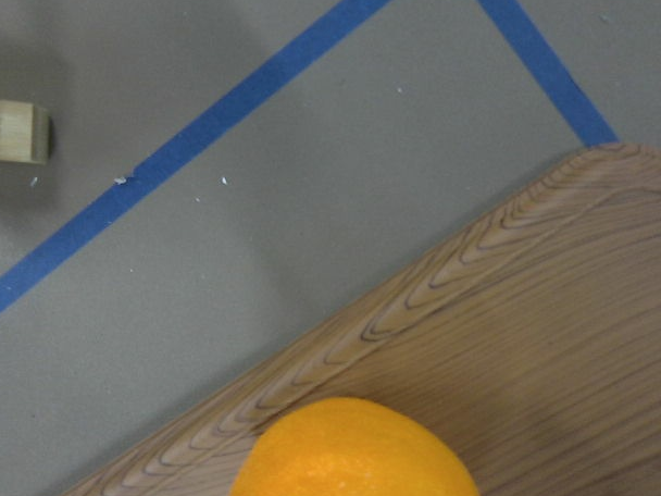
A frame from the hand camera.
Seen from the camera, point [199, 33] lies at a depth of 16.9 cm.
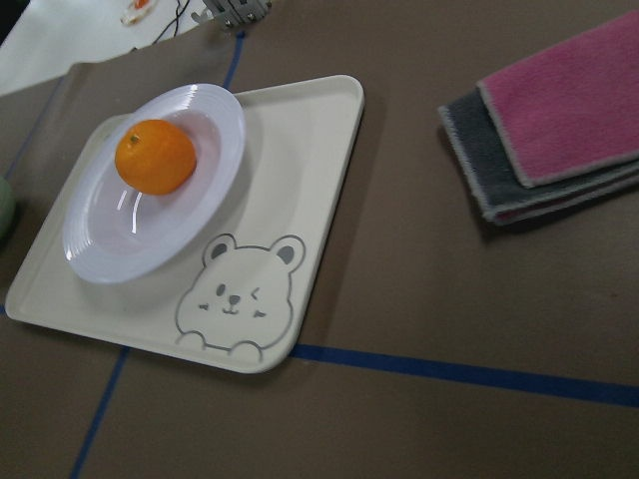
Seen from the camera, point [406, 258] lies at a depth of 31.2 cm.
